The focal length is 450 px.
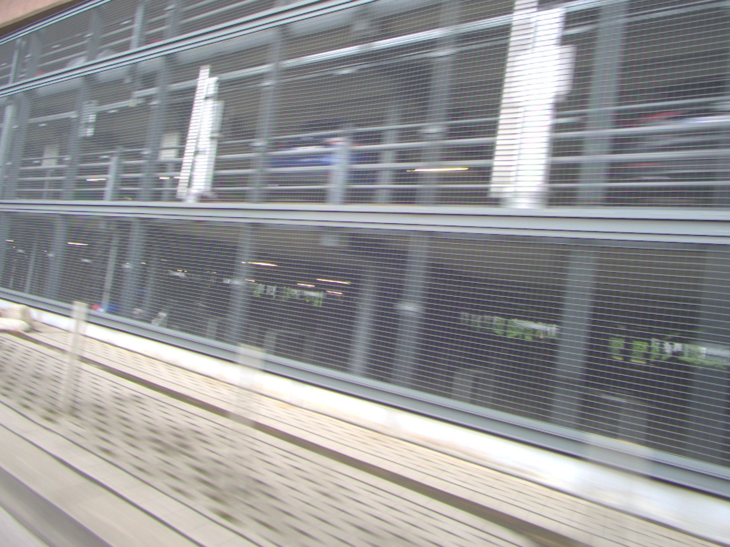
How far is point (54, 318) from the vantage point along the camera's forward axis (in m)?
8.11

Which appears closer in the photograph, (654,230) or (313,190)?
(654,230)

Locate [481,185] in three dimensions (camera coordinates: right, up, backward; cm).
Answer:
(118, 86, -459)

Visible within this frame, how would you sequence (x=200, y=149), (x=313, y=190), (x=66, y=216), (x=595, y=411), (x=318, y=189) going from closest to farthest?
(x=318, y=189), (x=313, y=190), (x=200, y=149), (x=66, y=216), (x=595, y=411)

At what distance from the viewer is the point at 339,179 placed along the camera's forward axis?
18.0 feet

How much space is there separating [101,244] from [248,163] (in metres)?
3.48

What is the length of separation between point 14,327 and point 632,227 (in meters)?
8.50

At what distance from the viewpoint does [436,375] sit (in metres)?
11.2

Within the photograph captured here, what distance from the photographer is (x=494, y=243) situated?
15.3 feet

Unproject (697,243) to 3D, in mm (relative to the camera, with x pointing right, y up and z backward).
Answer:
(2540, 223, -3476)

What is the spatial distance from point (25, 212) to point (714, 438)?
14.0 meters

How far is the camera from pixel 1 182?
10.3 metres

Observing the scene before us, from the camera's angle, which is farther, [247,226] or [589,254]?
[247,226]

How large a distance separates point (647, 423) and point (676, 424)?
91cm

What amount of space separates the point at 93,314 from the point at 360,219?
525cm

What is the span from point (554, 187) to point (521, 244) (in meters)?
0.65

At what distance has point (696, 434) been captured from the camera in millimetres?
8506

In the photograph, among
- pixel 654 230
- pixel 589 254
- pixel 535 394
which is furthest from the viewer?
pixel 535 394

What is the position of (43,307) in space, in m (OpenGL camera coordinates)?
(-6.05, -0.62, -8.39)

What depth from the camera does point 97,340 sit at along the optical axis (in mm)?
7274

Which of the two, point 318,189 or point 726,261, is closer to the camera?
point 726,261

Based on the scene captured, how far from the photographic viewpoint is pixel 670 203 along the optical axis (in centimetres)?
381

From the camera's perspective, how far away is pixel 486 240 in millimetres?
4517
